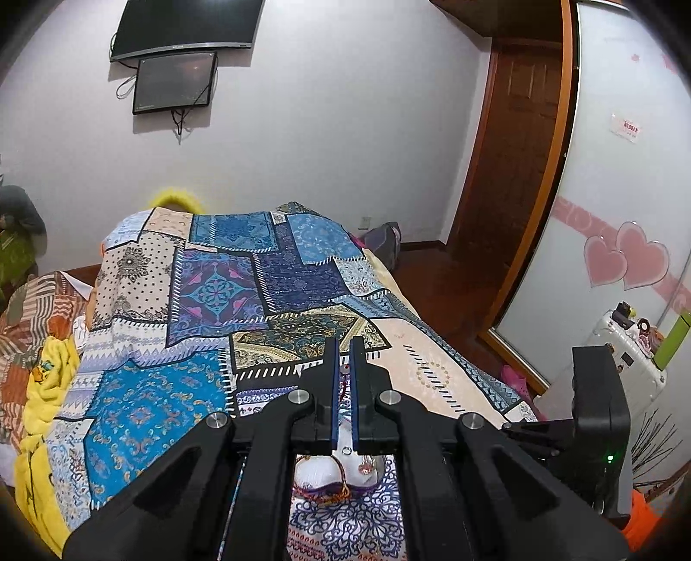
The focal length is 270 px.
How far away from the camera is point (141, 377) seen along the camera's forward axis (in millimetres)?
284

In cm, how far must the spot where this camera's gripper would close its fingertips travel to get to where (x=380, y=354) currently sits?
27.8

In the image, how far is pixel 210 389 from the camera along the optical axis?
28.9cm

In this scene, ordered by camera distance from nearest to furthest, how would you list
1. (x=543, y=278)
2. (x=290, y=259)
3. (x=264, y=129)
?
1. (x=290, y=259)
2. (x=543, y=278)
3. (x=264, y=129)

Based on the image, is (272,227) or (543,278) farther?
(543,278)

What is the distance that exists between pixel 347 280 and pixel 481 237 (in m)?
1.597

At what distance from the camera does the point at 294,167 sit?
1360 mm

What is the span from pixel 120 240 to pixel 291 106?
1.093 meters

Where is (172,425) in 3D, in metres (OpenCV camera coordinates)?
(-0.198, 0.168, 0.219)

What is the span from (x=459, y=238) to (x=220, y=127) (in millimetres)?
1896

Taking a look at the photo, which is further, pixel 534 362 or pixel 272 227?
pixel 534 362

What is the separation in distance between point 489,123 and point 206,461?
223.7 cm

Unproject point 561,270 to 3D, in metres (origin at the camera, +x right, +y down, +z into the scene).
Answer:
(0.928, -0.031, 0.871)

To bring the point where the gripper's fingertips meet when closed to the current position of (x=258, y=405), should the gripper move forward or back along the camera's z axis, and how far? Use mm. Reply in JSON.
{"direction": "forward", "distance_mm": 137}

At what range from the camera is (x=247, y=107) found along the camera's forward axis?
1.052 meters

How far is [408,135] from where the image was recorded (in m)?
1.554

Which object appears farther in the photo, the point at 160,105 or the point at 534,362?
the point at 534,362

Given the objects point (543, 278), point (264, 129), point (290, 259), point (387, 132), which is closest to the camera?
point (290, 259)

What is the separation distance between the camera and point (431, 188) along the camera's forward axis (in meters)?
1.905

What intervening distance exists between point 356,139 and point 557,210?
1.157m

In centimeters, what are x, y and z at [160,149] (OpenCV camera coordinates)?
(-90.8, -62.6, 94.9)

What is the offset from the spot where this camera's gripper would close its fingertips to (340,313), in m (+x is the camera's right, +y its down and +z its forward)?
(-0.011, 0.033, 0.368)

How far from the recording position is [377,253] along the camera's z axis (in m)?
1.563

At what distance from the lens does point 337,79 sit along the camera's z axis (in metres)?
1.156

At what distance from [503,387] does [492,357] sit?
39.71 inches

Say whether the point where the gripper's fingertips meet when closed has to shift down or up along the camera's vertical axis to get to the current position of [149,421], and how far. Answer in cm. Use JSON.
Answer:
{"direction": "down", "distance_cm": 12.9}

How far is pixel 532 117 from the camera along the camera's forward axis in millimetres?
1231
